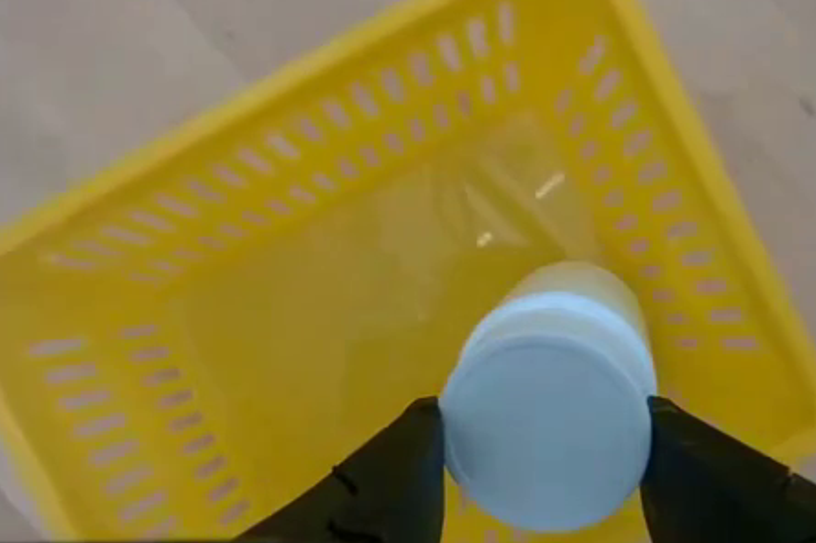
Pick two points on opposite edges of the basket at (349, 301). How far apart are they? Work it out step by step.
Physical span ≈ 14.9 cm
Edge pixels: (48, 514), (721, 169)
Span in the image = √((721 - 48)² + (514 - 169)²) = 756 px
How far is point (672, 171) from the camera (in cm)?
11.9
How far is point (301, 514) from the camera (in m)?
0.06
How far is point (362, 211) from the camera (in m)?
0.17
